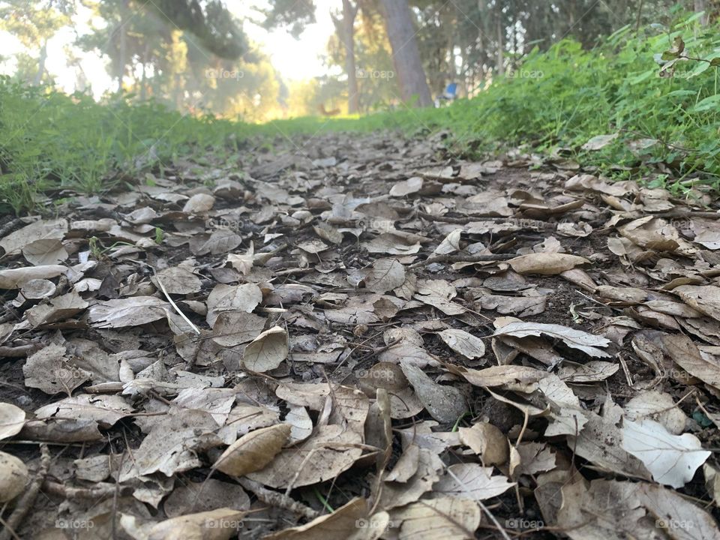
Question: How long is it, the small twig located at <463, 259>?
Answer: 0.086 m.

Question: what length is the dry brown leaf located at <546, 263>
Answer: 0.060 m.

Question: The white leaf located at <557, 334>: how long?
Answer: 0.067 m.

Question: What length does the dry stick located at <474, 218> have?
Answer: 0.117 m.

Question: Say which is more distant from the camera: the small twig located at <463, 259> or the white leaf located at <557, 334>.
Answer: The small twig.

